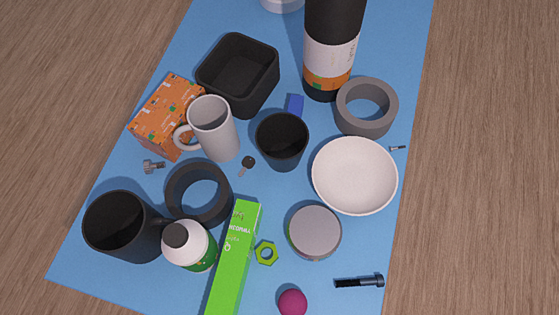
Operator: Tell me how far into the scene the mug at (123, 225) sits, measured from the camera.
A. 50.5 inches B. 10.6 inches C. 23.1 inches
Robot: C. 23.1 inches
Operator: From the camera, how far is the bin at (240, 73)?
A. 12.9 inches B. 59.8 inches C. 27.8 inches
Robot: C. 27.8 inches
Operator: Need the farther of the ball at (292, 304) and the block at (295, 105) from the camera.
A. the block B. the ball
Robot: A. the block
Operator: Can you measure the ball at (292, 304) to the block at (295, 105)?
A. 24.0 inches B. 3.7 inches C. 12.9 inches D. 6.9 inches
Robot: C. 12.9 inches
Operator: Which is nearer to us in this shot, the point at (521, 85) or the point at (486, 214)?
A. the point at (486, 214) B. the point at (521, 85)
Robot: A. the point at (486, 214)
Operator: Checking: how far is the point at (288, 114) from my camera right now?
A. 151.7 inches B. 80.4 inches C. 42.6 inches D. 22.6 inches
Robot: D. 22.6 inches
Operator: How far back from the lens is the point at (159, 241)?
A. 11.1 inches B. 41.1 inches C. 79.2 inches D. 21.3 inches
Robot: D. 21.3 inches
